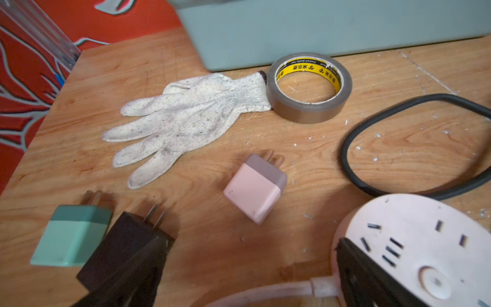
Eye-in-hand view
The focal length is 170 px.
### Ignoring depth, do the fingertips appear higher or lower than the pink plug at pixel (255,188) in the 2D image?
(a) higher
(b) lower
b

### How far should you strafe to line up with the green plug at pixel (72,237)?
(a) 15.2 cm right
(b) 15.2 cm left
b

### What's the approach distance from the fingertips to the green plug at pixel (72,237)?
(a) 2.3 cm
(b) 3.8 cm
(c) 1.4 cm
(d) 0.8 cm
b

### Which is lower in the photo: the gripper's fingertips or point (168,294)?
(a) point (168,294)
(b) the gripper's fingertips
a

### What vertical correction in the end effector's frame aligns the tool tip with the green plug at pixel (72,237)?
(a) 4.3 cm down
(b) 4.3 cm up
a

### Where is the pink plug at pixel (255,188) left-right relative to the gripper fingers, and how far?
0.6 cm right.

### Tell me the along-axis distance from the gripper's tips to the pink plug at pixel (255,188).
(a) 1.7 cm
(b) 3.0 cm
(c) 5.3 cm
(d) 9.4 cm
c

